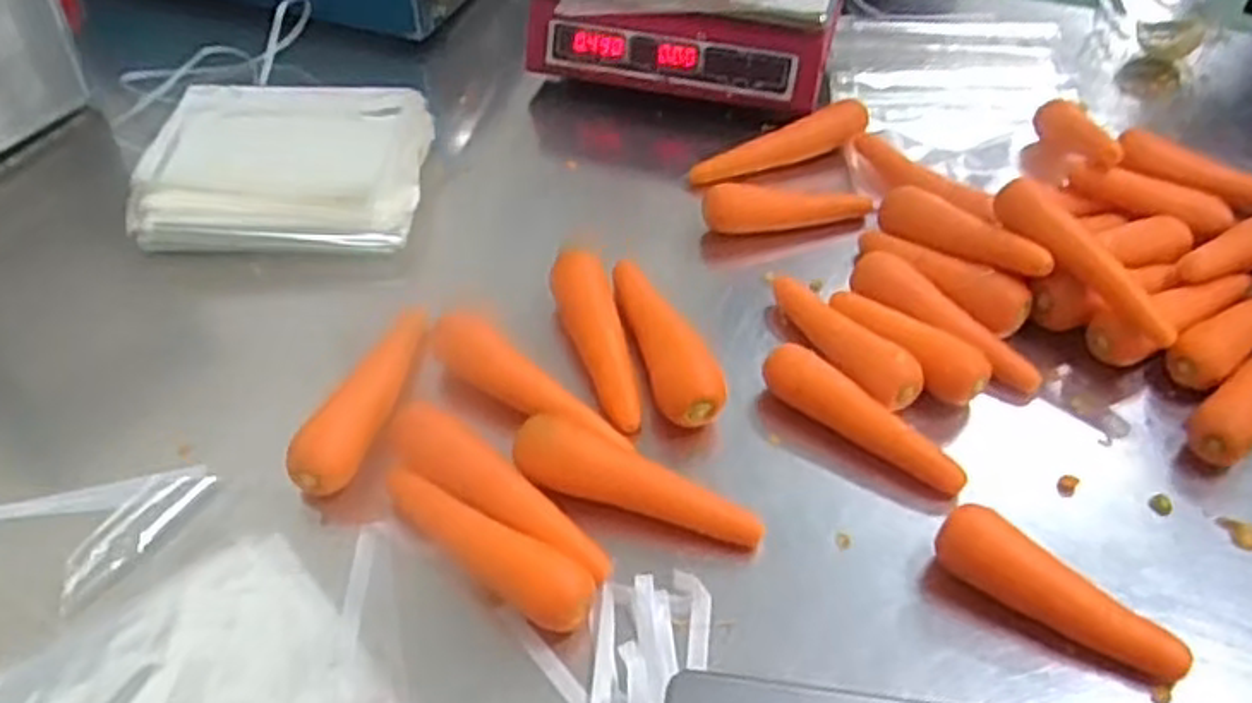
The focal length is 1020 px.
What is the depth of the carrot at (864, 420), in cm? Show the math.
Edges: (766, 357), (966, 482)
Physical size ≈ 16.4 cm
Size in pixels = sqrt((966 - 766)^2 + (482 - 357)^2) = 236 px
Depth = focal length * physical size / size in pixels = 1020 * 16.4 / 236 = 70.9 cm
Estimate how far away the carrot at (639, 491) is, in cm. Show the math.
Edges: (516, 434), (757, 549)
Physical size ≈ 17.7 cm
Size in pixels = sqrt((757 - 516)^2 + (549 - 434)^2) = 267 px
Depth = focal length * physical size / size in pixels = 1020 * 17.7 / 267 = 67.6 cm
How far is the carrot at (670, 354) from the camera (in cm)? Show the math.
Edges: (629, 260), (693, 429)
Physical size ≈ 13.6 cm
Size in pixels = sqrt((693 - 629)^2 + (429 - 260)^2) = 181 px
Depth = focal length * physical size / size in pixels = 1020 * 13.6 / 181 = 76.6 cm
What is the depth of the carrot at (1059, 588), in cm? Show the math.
Edges: (942, 523), (1180, 680)
Physical size ≈ 17.1 cm
Size in pixels = sqrt((1180 - 942)^2 + (680 - 523)^2) = 285 px
Depth = focal length * physical size / size in pixels = 1020 * 17.1 / 285 = 61.2 cm
